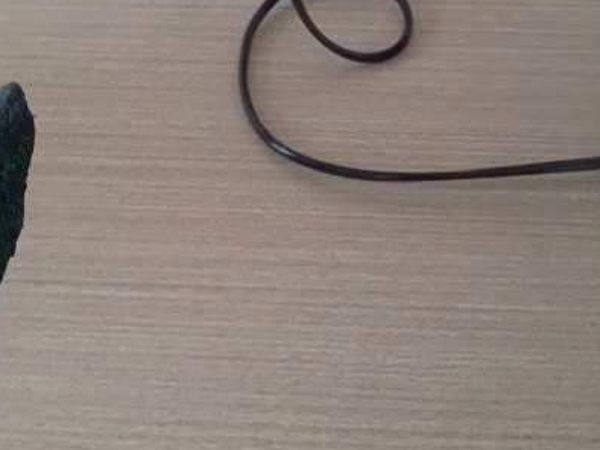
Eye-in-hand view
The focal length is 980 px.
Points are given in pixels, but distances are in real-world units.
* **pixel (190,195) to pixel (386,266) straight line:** 3.1 inches
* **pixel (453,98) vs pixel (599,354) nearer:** pixel (599,354)
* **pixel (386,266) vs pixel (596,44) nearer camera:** pixel (386,266)
